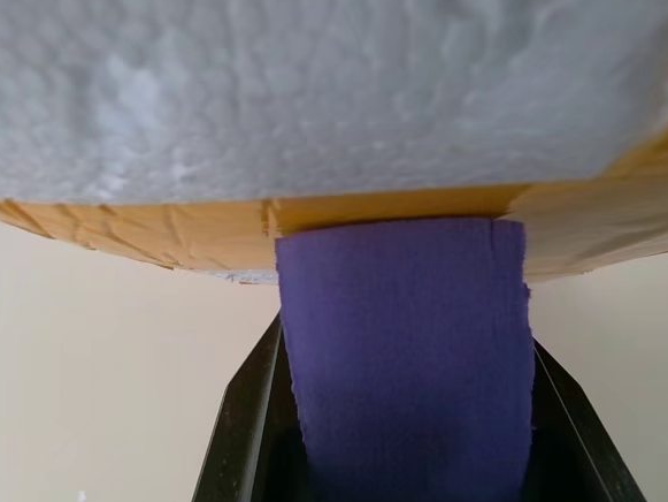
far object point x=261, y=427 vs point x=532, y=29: point x=261, y=427
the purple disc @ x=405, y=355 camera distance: 5.8 cm
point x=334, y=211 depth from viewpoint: 5.8 cm
